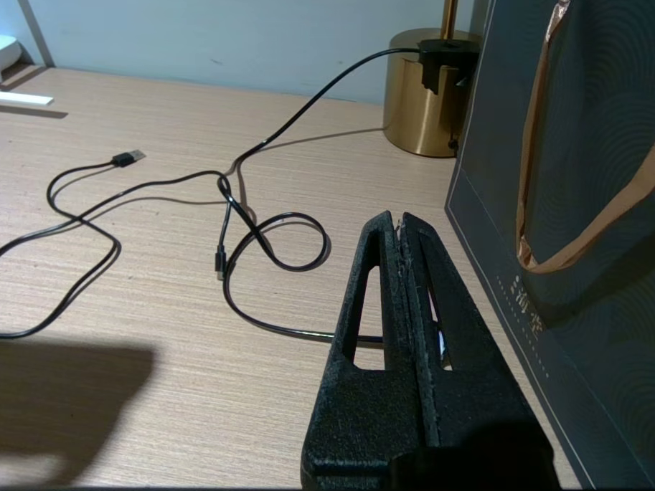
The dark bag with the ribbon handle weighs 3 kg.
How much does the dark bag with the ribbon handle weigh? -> The dark bag weighs 3 kg.
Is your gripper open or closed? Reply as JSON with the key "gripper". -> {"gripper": "closed"}
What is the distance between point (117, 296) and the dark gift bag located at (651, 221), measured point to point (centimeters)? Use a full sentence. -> A straight line from point (117, 296) to the dark gift bag located at (651, 221) would be 35.2 cm long.
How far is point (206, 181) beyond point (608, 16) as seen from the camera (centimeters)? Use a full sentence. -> Measured from the camera, point (206, 181) sits behind point (608, 16) by 27.4 cm.
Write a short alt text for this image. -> Black cables lie on a pale wooden desk beside a dark bag and a gold cylindrical base.
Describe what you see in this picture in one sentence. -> A black gripper reaches over a light wood-grain tabletop with tangled black cables, a gold cylindrical base near the wall, and a large dark bag with a brown ribbon handle on the right.
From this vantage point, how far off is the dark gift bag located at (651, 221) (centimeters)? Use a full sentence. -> The dark gift bag located at (651, 221) has a depth from the camera of 19.4 cm.
